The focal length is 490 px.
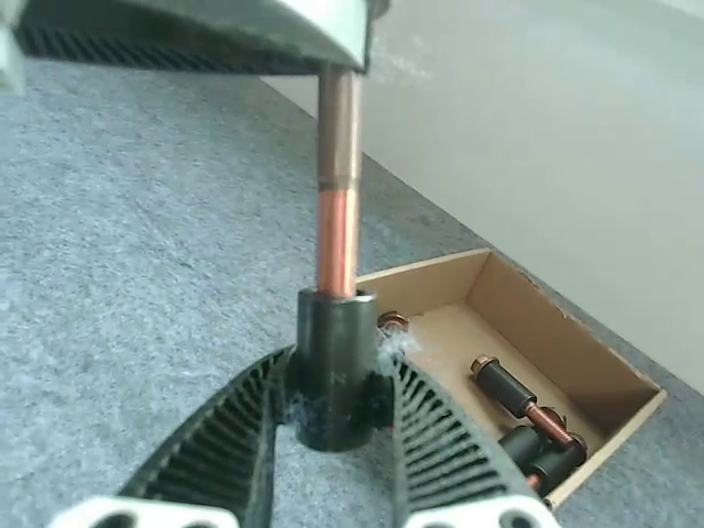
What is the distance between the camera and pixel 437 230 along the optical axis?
19.45 inches

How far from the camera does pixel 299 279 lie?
35.4cm

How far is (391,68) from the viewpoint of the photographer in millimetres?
533

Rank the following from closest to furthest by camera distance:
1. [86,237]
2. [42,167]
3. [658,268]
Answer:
[86,237], [42,167], [658,268]

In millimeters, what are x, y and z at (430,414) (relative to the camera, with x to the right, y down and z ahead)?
(13, 30, 99)

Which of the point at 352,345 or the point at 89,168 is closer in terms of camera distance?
the point at 352,345

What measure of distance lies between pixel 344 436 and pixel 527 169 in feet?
1.331

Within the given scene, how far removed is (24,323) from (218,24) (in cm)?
21.8

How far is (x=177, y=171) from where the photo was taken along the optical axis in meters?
0.415

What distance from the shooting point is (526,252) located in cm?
48.5

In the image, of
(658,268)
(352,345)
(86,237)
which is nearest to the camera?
(352,345)

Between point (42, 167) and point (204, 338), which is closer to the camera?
point (204, 338)

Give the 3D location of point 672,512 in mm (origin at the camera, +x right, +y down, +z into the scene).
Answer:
(187, 150, 300)

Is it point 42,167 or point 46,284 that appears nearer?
point 46,284

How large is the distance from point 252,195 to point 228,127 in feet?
0.436

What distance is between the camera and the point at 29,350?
237mm

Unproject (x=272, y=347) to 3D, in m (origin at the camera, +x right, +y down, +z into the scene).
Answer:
(-0.055, 0.049, 0.294)

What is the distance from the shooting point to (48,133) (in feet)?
1.285

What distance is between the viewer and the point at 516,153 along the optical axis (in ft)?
1.534

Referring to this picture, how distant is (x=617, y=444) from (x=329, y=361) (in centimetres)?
20.7

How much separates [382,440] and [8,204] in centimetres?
27.2

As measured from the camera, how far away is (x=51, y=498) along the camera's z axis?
0.191 metres

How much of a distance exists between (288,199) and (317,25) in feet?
1.131
